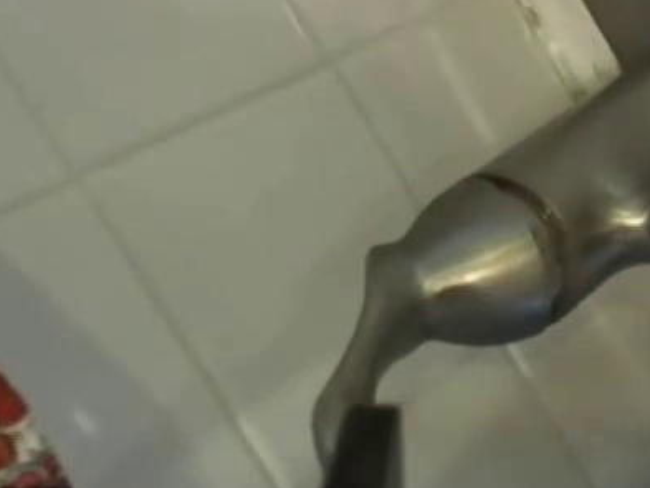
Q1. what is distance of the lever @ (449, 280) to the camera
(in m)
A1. 0.331 metres

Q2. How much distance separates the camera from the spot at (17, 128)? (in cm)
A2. 35.3 centimetres

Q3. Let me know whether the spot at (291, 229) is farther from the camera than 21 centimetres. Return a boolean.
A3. True

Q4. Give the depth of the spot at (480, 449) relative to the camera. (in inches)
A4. 15.9 inches

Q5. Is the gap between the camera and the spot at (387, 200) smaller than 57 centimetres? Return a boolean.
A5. True

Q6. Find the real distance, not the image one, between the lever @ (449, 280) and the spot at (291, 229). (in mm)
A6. 76 millimetres

